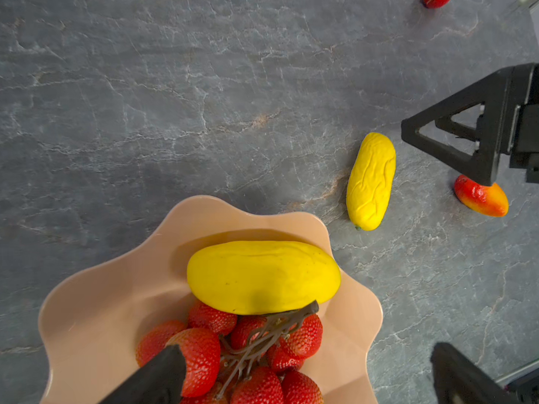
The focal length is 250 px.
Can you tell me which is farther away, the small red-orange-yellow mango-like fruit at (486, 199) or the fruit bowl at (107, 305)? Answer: the small red-orange-yellow mango-like fruit
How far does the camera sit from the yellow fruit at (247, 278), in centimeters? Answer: approx. 18.2 cm
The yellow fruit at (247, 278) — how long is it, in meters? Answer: approx. 0.120 m
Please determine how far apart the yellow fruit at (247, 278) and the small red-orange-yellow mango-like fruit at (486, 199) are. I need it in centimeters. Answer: approx. 35.0 cm
